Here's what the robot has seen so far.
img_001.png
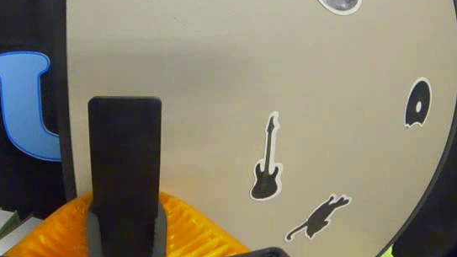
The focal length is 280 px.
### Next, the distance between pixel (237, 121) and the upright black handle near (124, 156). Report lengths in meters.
I get 0.08 meters.

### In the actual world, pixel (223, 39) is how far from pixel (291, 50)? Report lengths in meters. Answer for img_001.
About 0.05 meters apart.

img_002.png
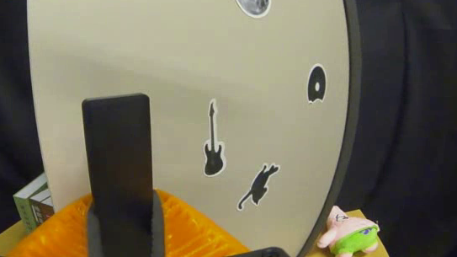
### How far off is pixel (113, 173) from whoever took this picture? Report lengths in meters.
About 0.11 meters from the camera.

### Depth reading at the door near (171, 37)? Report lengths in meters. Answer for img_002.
Depth: 0.14 meters.

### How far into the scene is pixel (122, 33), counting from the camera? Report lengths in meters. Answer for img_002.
I'd estimate 0.13 meters.

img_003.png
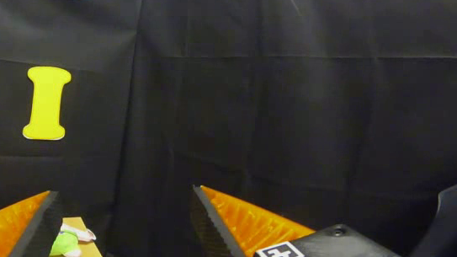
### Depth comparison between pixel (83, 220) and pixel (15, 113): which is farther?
Pixel (83, 220) lies farther out.

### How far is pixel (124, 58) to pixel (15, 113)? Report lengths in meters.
Roughly 0.53 meters.

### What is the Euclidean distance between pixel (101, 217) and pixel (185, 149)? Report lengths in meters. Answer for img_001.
That's roughly 0.07 meters.

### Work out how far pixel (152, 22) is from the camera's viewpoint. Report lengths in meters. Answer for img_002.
Its depth is about 0.13 meters.

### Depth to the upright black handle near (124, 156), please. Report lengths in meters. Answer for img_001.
0.11 meters or so.

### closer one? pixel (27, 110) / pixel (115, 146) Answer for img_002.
Pixel (115, 146) is nearer.

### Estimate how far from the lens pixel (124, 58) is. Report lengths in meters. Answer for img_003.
It's roughly 1.04 meters from the lens.

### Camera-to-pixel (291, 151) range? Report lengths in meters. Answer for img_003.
Maybe 0.72 meters.

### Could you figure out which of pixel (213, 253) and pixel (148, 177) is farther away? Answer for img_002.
Pixel (148, 177) sits farther back.

